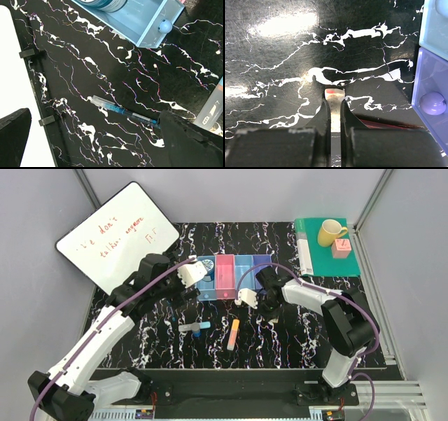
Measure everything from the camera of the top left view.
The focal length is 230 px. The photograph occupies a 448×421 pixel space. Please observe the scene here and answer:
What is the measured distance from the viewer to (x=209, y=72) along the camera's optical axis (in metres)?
0.33

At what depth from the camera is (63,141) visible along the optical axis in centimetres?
45.8

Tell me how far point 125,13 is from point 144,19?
3.6 cm

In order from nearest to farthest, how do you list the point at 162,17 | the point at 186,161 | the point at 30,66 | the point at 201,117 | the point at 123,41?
the point at 186,161 < the point at 162,17 < the point at 201,117 < the point at 123,41 < the point at 30,66

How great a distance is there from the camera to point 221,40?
0.32 metres

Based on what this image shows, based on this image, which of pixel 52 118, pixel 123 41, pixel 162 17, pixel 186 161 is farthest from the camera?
pixel 52 118

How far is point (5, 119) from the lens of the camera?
0.11 metres

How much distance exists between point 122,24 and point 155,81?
10.8cm

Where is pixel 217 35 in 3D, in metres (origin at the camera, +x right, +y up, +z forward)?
(0.146, 0.067, 0.321)

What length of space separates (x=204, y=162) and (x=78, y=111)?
1.184 ft

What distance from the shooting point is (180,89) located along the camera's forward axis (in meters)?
0.35

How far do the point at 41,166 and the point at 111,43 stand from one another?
0.885 feet

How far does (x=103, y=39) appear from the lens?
0.40 meters

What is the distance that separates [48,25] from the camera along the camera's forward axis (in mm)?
461

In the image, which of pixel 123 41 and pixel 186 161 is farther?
pixel 123 41

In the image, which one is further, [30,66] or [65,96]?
[30,66]

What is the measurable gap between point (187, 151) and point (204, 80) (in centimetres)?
24.8

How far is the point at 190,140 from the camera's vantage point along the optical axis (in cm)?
10.4

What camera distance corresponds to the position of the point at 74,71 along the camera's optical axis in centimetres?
43.6

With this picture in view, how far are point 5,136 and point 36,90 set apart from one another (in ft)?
1.31

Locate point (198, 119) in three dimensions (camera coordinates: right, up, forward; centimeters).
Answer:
(12.2, -5.1, 32.6)

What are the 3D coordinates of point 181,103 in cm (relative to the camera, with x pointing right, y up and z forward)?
(10.5, -3.0, 34.8)

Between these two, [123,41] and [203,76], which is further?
[123,41]
